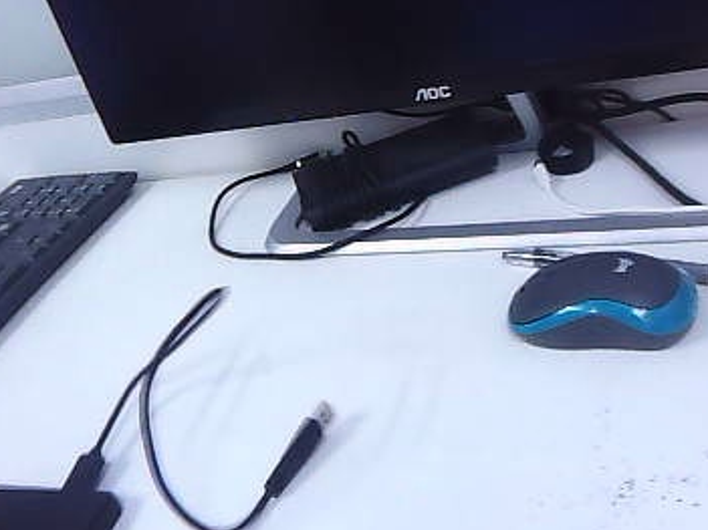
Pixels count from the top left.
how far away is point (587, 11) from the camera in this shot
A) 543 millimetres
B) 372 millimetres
A) 543 millimetres
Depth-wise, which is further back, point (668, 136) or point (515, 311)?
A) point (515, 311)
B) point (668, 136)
B) point (668, 136)
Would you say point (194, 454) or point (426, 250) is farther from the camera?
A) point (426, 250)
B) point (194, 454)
A) point (426, 250)
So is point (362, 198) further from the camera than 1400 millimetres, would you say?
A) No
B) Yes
A) No
